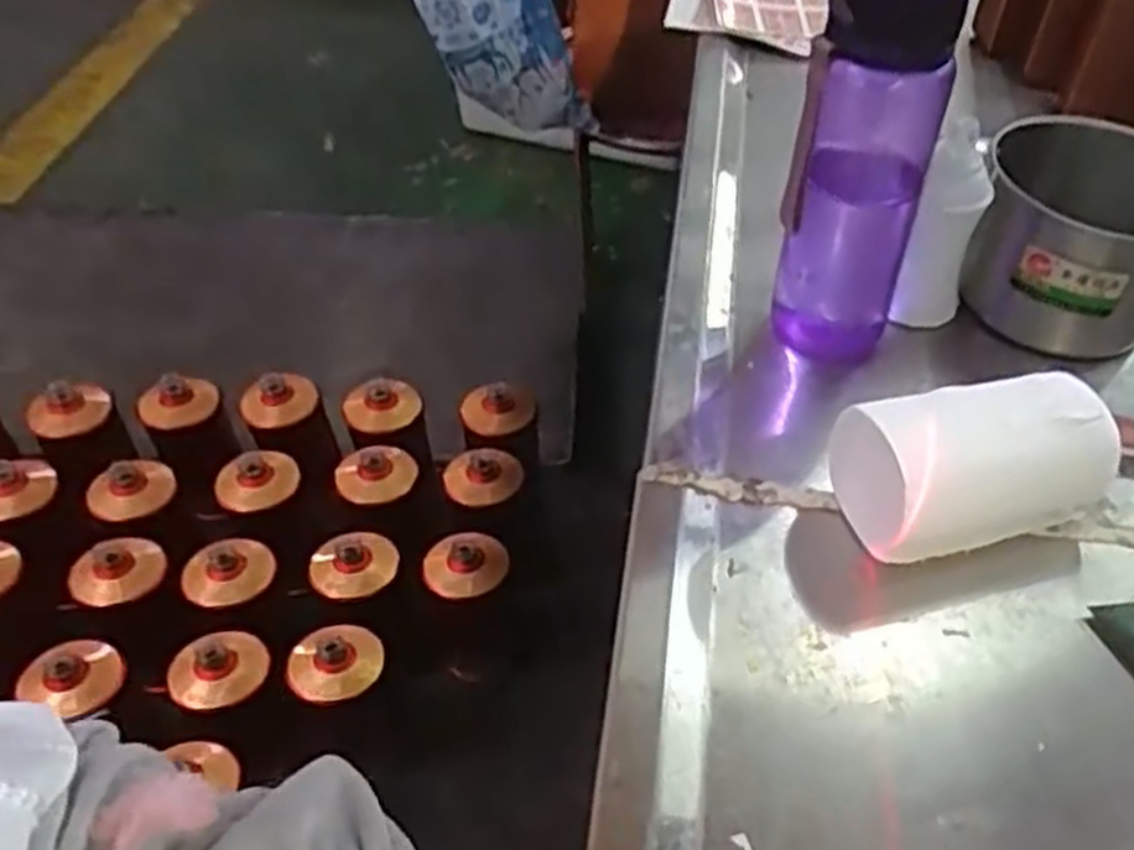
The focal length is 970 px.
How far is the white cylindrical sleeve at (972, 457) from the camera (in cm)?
49.8
